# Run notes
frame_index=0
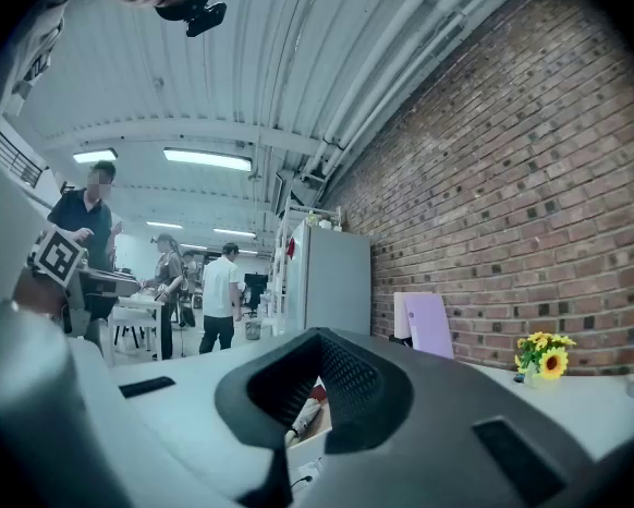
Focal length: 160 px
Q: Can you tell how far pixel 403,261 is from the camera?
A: Depth: 1.0 metres.
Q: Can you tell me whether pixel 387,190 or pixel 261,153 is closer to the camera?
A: Pixel 387,190 sits closer.
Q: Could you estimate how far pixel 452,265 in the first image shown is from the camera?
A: I'd say 0.7 metres.
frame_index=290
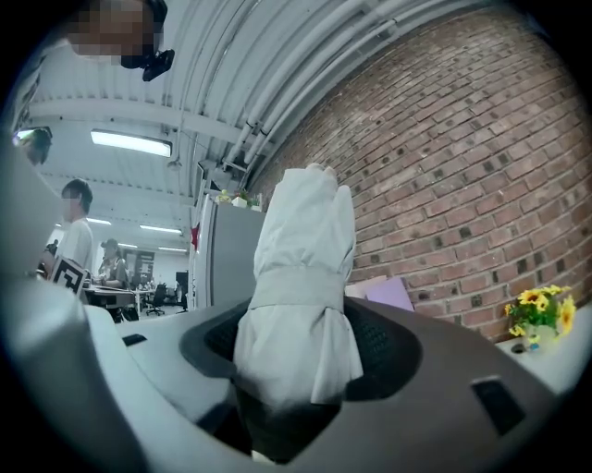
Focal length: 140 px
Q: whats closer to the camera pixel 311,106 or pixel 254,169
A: It looks like pixel 311,106 is nearer.
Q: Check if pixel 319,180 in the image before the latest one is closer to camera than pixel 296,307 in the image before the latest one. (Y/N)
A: N
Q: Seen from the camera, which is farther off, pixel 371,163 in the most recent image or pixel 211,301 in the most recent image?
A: Pixel 371,163 in the most recent image, it's more distant.
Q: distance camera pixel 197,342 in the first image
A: Approximately 2.5 metres.
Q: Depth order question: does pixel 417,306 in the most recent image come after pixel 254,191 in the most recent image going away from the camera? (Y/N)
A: N
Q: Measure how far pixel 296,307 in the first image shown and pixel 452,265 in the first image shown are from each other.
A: Approximately 0.9 metres.
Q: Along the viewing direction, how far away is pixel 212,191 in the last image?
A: Pixel 212,191 in the last image sits about 1.2 metres away.
